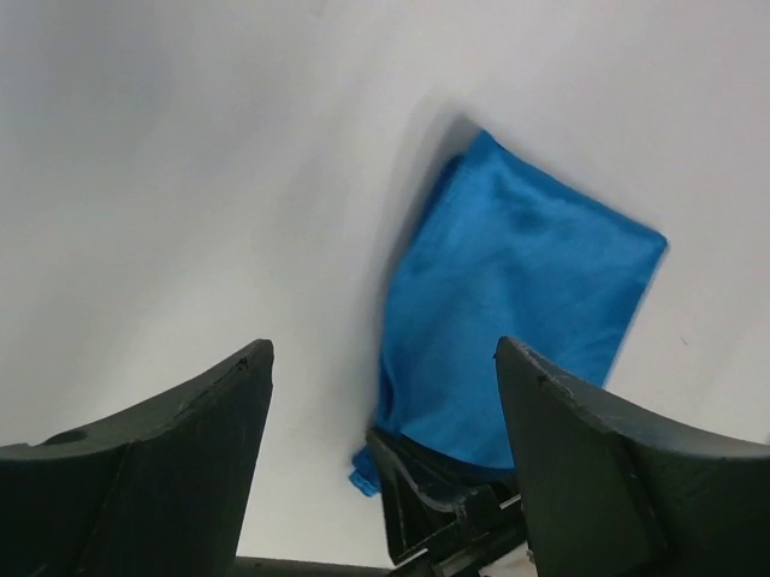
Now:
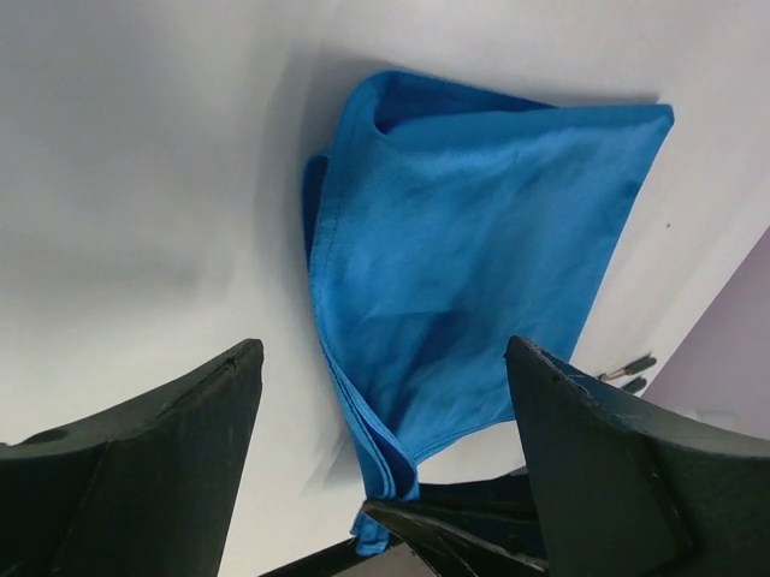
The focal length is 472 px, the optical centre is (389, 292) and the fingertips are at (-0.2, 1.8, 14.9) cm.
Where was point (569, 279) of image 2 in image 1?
[585, 355]
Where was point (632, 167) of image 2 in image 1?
[638, 273]
